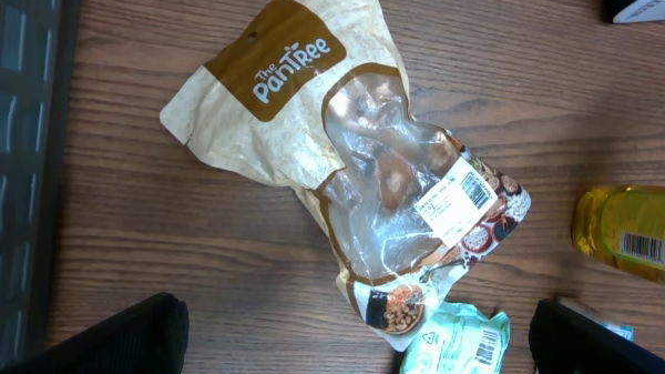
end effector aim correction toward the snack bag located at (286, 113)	Left by 0.038 metres; up by 0.021 metres.
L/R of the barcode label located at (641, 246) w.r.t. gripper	Right.
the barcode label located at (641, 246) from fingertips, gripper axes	Right by 0.179 metres; down by 0.060 metres; forward by 0.114 metres.
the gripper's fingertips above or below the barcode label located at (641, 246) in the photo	Below.
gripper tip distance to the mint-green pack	0.197 metres.
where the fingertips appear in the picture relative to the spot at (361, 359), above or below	Above.
